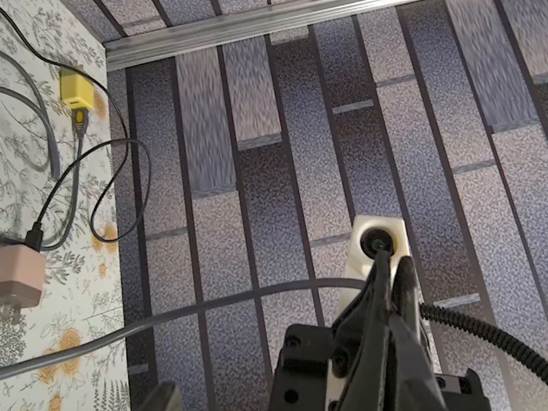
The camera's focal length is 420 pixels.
Given the spot at pixel (229, 13) and the spot at pixel (386, 366), return the one farther from the camera. -> the spot at pixel (229, 13)
I need the actual distance from the spot at pixel (399, 89) to the spot at pixel (367, 61), not the on-screen one. Use mm. -> about 75 mm
Length of the straight line joining the spot at pixel (449, 158) and the spot at pixel (244, 215) in mm? -> about 351 mm
Can you tell how far the spot at pixel (449, 158) is from the camera in mm? -> about 692 mm
Does the gap between the lens and the spot at pixel (399, 89) exceed 1000 mm? True or false? -> false
Camera distance of the spot at pixel (367, 61) in mm? -> about 738 mm
Is the spot at pixel (244, 215) more than 370 mm from where the picture was taken? True or false? -> true
